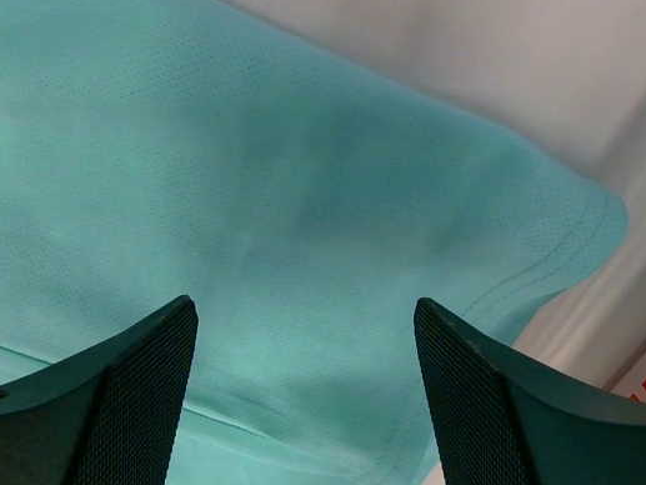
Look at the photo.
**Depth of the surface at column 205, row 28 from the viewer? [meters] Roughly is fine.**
I'd say 0.14 m.

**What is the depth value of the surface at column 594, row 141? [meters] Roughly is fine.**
Close to 0.16 m.

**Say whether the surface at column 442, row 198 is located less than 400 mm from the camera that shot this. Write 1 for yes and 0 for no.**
1

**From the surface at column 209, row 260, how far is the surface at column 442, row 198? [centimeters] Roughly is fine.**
That's roughly 8 cm.

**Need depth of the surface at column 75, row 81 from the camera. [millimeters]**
The camera is 145 mm from the surface at column 75, row 81.

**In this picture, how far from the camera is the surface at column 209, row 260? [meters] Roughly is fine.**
The camera is 0.17 m from the surface at column 209, row 260.

